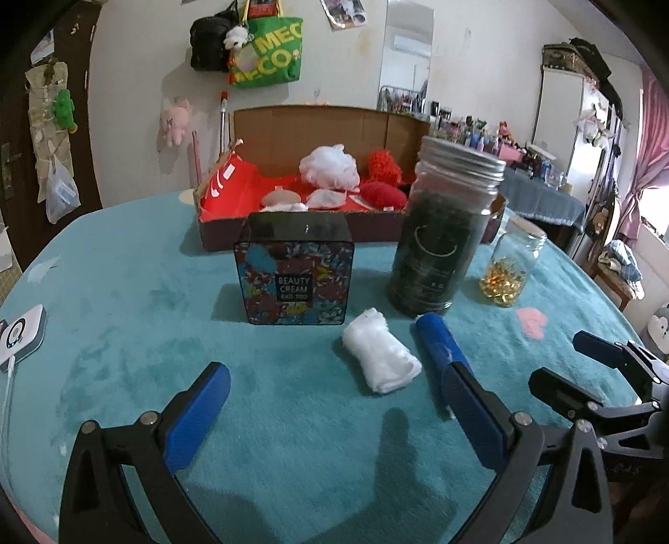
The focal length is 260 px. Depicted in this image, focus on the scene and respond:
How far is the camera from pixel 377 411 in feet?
0.426

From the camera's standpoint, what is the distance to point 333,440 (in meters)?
0.116

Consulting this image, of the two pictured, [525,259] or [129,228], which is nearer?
[525,259]

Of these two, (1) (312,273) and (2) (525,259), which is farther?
(2) (525,259)

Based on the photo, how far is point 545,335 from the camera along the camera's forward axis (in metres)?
0.178

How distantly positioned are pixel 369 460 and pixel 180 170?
155.2 centimetres

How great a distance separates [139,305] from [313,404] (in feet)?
0.553

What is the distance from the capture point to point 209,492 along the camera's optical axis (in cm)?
8.4

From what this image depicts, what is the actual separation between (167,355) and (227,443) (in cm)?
7.5

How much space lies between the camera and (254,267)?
0.142 metres

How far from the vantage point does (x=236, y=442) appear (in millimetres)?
109

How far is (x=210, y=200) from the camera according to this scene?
0.818ft

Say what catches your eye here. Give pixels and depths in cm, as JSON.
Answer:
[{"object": "metal lid", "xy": [463, 158], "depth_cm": 11.4}]

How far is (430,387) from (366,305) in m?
0.080

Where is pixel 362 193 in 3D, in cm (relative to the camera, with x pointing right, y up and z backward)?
(3.9, 14.0, -35.2)

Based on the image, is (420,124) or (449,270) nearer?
(449,270)

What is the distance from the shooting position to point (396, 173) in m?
0.401

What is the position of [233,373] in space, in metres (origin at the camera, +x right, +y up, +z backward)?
(-0.061, -0.050, -0.140)
